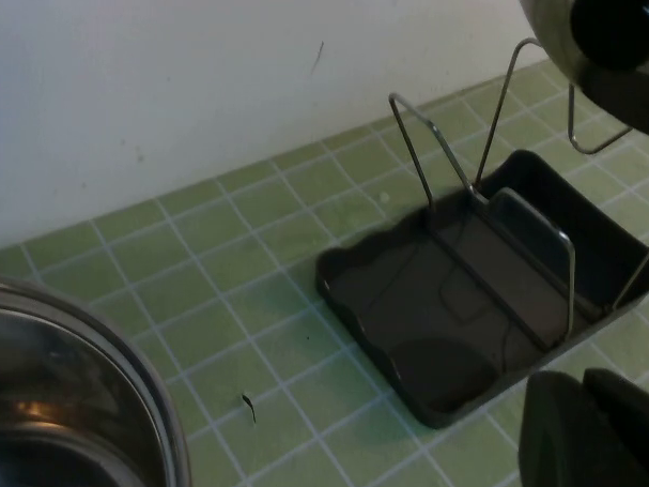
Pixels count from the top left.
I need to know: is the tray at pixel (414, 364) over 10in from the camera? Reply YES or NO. YES
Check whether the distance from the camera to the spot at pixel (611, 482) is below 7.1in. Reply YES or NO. YES
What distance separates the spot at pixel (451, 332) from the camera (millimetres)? around 462mm
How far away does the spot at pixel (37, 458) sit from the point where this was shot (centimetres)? around 36.3cm
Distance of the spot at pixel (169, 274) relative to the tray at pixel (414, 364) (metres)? around 0.193m
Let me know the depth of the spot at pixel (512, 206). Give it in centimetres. around 54.0cm
